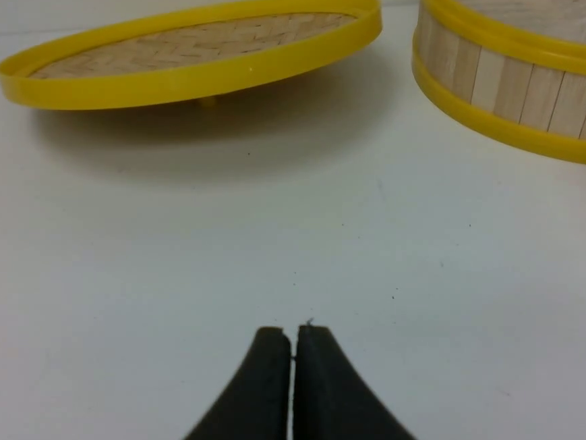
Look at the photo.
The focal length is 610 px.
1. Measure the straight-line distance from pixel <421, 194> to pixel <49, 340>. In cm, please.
21.5 centimeters
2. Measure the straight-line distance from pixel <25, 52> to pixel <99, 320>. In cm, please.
24.8 centimeters
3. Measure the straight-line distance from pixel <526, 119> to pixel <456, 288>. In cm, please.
13.2 centimeters
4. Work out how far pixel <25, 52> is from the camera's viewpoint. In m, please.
0.440 meters
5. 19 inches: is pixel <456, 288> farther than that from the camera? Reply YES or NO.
NO
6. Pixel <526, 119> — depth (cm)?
37.1 centimeters
